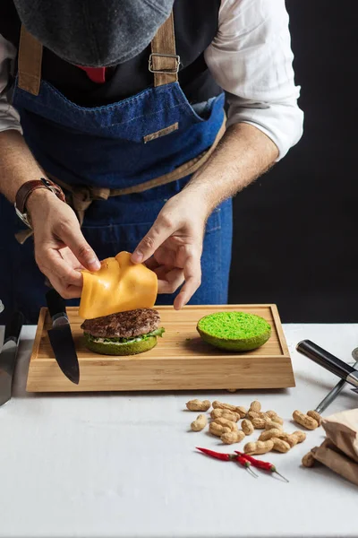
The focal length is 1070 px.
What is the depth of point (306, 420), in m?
1.434
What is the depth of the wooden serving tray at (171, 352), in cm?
152.1
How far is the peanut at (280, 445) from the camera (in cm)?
138.0
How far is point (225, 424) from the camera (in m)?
1.420
